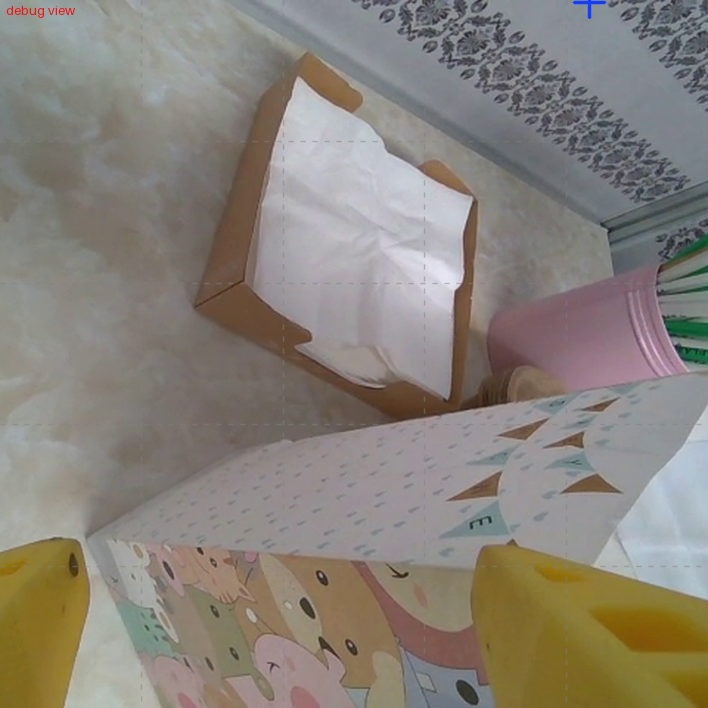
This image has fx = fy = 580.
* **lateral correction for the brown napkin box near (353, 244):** Right: 2.1 inches.
